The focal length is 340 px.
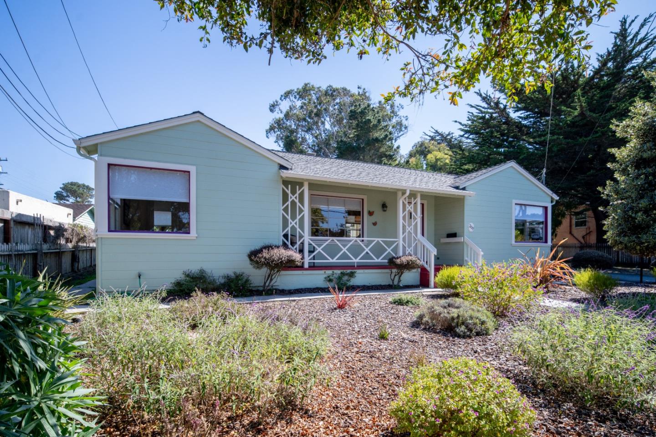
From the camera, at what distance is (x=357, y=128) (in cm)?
2558

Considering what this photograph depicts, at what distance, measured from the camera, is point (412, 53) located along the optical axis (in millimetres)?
4293

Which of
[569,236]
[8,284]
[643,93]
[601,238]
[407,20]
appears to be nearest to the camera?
[8,284]

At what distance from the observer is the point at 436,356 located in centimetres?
377

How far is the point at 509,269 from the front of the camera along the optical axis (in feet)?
19.3

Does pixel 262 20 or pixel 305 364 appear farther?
pixel 262 20

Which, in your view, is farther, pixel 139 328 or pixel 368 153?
pixel 368 153

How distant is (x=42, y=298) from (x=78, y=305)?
6.02m

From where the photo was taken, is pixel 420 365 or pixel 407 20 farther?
pixel 407 20

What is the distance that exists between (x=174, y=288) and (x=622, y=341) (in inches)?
287

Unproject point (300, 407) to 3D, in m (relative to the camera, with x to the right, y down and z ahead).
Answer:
(-0.21, 1.48, 2.66)

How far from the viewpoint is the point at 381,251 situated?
11.3m

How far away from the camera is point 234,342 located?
300 cm

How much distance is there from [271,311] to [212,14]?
412cm

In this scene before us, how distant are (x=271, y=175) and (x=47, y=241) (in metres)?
7.64

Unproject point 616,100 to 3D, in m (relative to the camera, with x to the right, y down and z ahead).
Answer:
(14.75, -6.05, 17.34)

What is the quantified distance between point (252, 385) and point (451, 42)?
4.18 meters

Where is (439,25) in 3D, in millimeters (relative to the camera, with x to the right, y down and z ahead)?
(1309, -2265, 3990)

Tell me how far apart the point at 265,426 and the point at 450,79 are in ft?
14.6

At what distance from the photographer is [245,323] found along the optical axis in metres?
3.54

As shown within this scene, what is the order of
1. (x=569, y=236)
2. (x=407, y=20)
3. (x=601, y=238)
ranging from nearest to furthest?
(x=407, y=20), (x=601, y=238), (x=569, y=236)

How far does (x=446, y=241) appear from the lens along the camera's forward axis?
1180 centimetres

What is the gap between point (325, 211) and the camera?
10.9 metres
